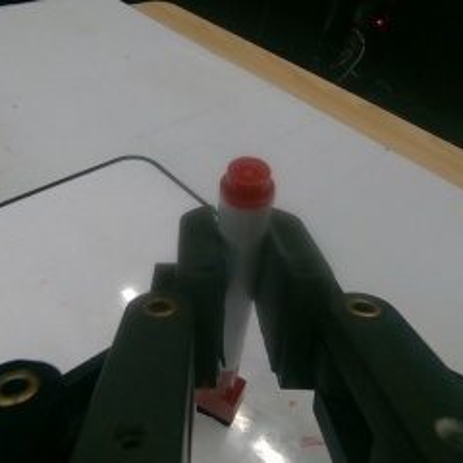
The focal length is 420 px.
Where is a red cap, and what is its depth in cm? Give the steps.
Location: (245, 184)
Endpoints: (220, 182), (272, 182)
Size in the image = 272 − 220 = 52 px
Real size ≈ 1.1 cm
Distance = focal length × real size ÷ size in the image = 420 × 1.1 ÷ 52 = 8.9 cm
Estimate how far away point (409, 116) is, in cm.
167.9
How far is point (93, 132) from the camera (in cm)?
29.9
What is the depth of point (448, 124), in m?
1.547
